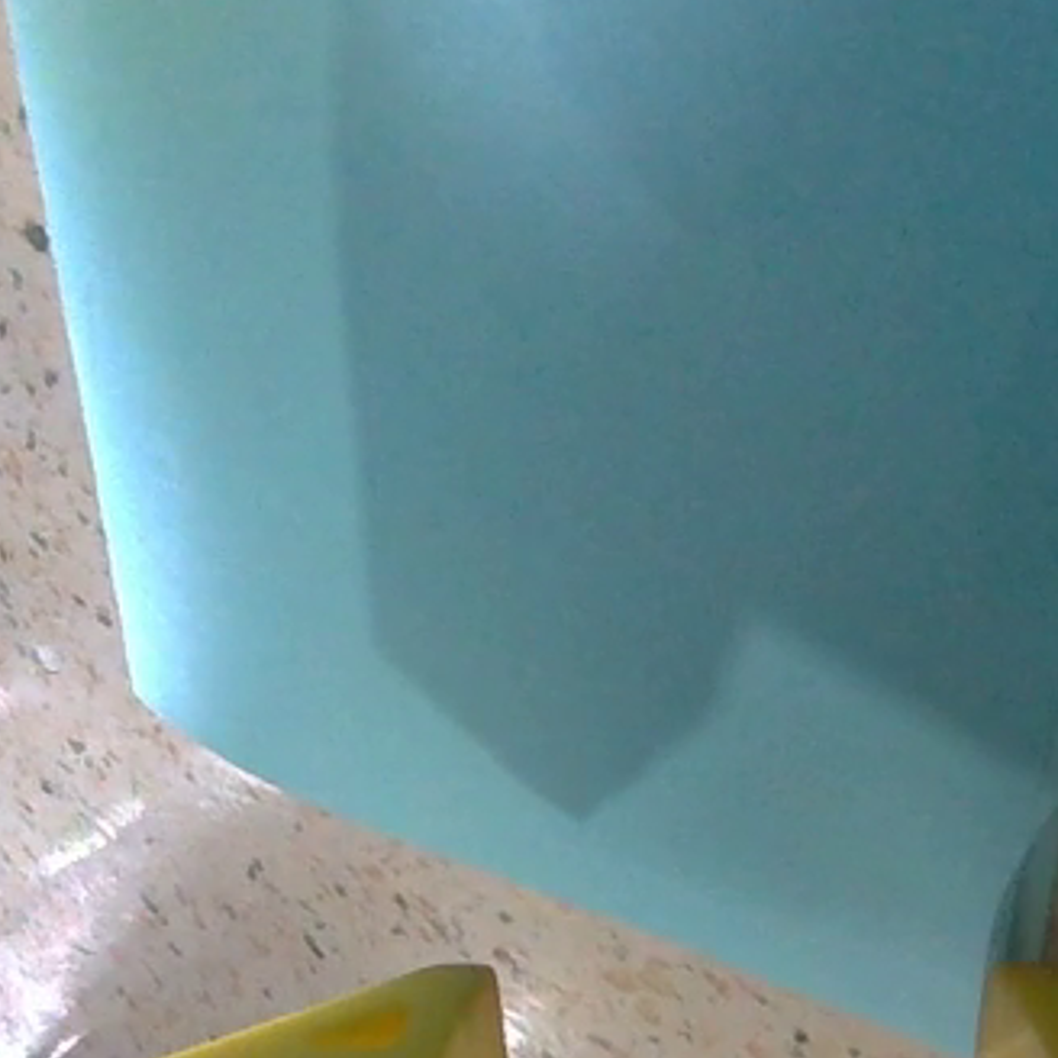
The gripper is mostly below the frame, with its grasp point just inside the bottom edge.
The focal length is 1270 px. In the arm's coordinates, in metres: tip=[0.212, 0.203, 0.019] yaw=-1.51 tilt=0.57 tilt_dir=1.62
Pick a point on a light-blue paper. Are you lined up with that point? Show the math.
Light-blue paper: at (611, 195)
Going straight down, the gripper lands at: (823, 928)
Offset right in the image: about -0.017 m
Offset up in the image: about 0.057 m
Image right, in the arm's axes = (cos(yaw), sin(yaw)) = (cos(-1.51), sin(-1.51)) = (0.061, -0.998)
Image up, in the arm's axes = (-sin(yaw), cos(yaw)) = (0.998, 0.061)
Move = offset right * image right + offset up * image up = -0.017 * (0.061, -0.998) + 0.057 * (0.998, 0.061) = (0.056, 0.020) m
Goal = tip + move = (0.212, 0.203) + (0.056, 0.020) = (0.268, 0.223) m
Length of the move = sqrt(0.056^2 + 0.020^2) = 0.059 m
Lined up (within 0.02 m)? 0.059 >= 0.02, so no
